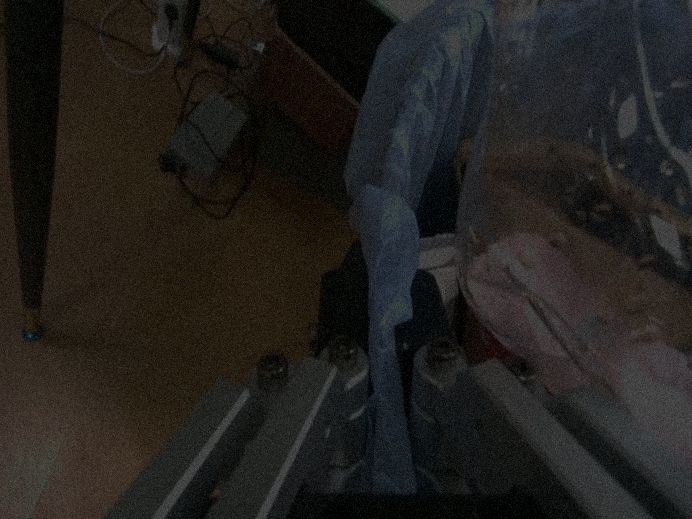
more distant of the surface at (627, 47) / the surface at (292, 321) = surface at (292, 321)
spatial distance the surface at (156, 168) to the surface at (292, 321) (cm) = 50
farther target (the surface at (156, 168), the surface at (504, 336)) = surface at (156, 168)
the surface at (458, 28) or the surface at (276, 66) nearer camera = surface at (458, 28)
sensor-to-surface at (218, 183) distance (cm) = 106
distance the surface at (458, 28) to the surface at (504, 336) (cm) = 9
